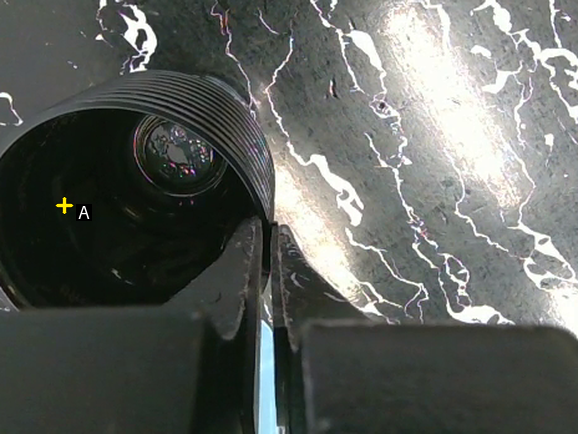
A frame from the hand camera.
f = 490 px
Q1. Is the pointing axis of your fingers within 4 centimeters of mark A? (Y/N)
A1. N.

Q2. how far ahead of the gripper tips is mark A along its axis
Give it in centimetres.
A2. 2.9 centimeters.

